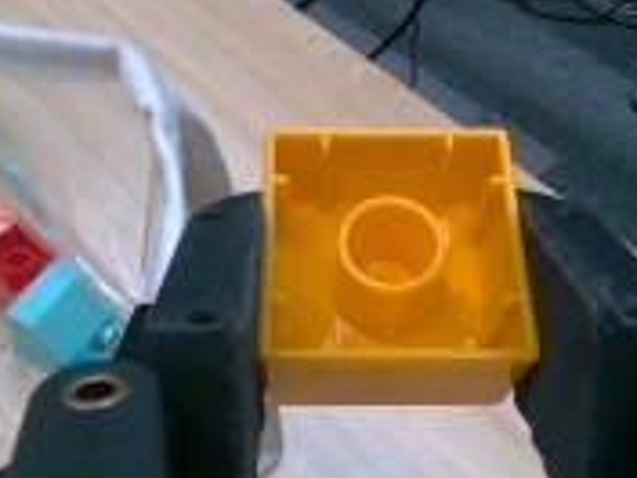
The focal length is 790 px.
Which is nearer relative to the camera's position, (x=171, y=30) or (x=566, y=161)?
(x=171, y=30)

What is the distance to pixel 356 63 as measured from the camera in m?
0.502

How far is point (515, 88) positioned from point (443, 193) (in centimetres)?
156.4

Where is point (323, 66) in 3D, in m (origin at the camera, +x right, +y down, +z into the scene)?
(0.003, -0.109, 0.493)

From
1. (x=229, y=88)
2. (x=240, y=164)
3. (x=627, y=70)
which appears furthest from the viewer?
(x=627, y=70)

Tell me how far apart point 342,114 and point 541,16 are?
146.7 cm

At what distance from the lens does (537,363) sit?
8.8 centimetres

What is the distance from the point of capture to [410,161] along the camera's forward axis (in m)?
0.103

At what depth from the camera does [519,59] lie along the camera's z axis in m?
1.655

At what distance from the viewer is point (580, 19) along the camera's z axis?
5.895 feet

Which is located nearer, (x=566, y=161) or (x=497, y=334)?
(x=497, y=334)

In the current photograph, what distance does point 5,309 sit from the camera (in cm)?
34.2

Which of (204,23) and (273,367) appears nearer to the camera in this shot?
(273,367)

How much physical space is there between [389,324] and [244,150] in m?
0.347

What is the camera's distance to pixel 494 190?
9.9 cm

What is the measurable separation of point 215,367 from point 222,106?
1.295 ft

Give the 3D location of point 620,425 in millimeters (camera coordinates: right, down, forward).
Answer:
(28, 17, 75)

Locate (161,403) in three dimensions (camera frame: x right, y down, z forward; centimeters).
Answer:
(-1.3, 1.4, 6.7)

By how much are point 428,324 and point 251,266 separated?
27mm

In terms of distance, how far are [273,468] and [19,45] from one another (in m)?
0.215

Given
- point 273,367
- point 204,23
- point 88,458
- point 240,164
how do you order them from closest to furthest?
point 88,458 → point 273,367 → point 240,164 → point 204,23

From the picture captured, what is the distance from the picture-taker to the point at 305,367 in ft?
0.290

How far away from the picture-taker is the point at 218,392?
0.073m
